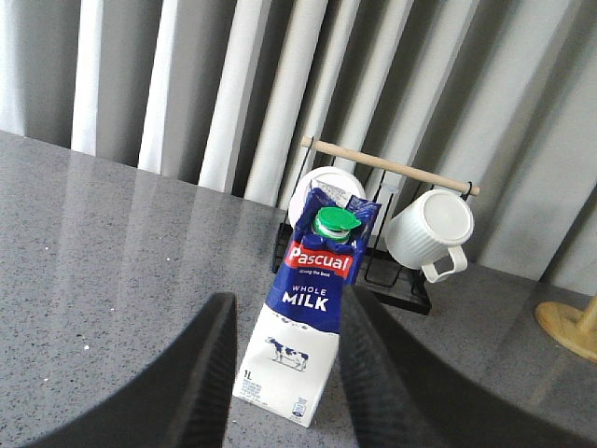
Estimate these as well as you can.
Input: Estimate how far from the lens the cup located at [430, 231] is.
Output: 55.8 cm
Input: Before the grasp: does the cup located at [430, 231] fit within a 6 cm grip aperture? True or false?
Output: false
